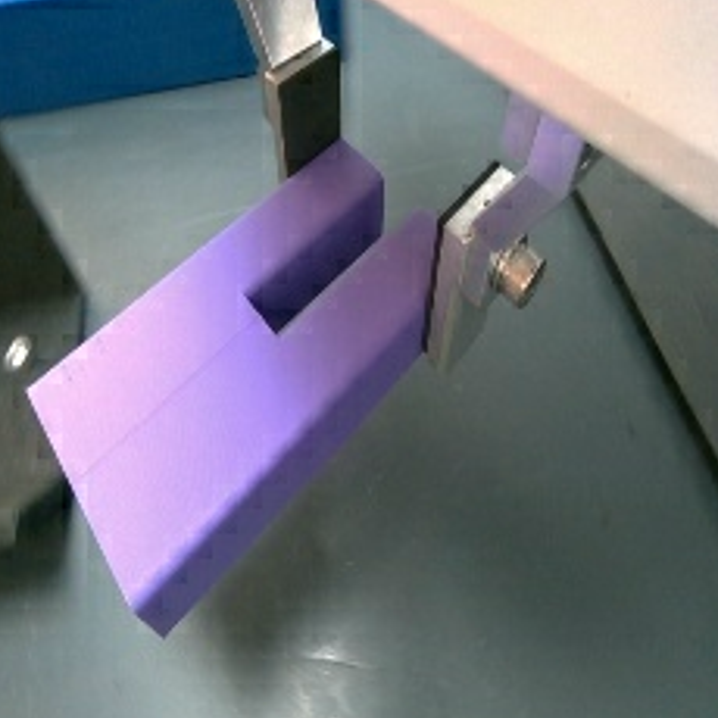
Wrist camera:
How far does the spot at pixel (32, 167) lie from the point of view of this shot? [cm]
=> It's 27.5 centimeters away.
So how far away from us is the spot at pixel (235, 120) in this picture? [cm]
=> It's roughly 28.9 centimeters from the lens.
Need the closer of the spot at pixel (7, 691) and the spot at pixel (476, 260) to the camera.
=> The spot at pixel (476, 260), by the look of it.
Guess how far the spot at pixel (142, 182) is from the lens. [cm]
=> It's 26.8 centimeters away.
